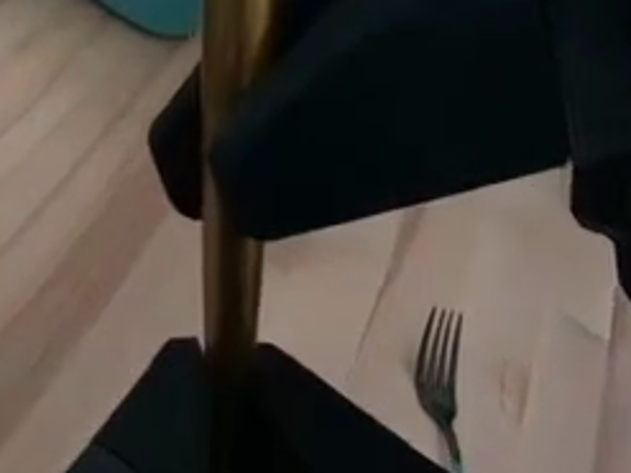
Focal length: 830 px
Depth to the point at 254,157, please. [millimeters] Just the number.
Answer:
83
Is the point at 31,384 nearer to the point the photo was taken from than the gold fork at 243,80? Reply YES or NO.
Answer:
NO.
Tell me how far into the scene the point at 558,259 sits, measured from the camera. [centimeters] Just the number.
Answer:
53.9
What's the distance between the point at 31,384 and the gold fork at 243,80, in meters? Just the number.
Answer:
0.257
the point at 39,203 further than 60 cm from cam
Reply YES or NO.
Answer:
NO.
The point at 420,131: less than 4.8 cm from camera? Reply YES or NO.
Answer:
NO.
